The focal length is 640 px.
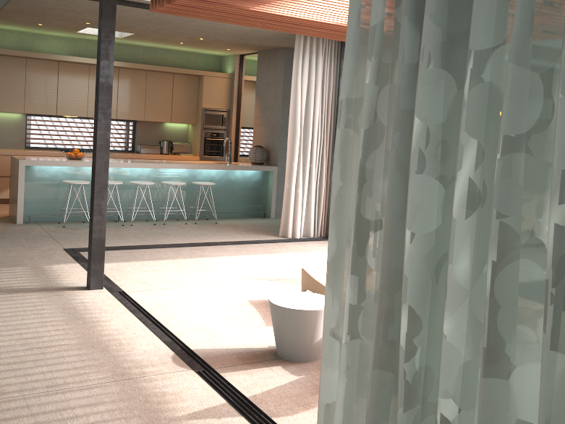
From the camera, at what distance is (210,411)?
3630 mm

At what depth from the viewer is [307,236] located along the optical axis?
944 centimetres

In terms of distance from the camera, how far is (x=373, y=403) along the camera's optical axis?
2.05 m

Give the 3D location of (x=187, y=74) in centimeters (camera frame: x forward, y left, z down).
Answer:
(1235, 184, -267)

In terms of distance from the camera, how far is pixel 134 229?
9.19 metres

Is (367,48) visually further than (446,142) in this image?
Yes

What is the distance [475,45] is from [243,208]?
9.40 metres

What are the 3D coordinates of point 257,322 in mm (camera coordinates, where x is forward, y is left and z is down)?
(5327, 199, 899)

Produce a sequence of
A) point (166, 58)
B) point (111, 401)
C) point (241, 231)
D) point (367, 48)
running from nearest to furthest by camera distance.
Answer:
point (367, 48)
point (111, 401)
point (241, 231)
point (166, 58)

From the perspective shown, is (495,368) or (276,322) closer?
(495,368)

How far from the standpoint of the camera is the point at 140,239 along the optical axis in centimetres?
847

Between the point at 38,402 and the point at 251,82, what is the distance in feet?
33.2

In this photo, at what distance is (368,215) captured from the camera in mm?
2145

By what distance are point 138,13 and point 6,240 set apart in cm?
330

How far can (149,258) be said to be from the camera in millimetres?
7468

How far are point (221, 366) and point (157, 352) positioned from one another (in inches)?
18.7

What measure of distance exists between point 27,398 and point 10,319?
1.49 m

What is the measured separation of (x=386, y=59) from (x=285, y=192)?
23.5ft

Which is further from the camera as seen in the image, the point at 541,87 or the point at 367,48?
the point at 367,48

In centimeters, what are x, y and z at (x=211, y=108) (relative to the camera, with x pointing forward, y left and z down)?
(1244, 139, -202)

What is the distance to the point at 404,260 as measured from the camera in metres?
1.88

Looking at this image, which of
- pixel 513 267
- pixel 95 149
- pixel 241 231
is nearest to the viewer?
pixel 513 267

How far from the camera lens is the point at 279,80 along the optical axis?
35.9 feet
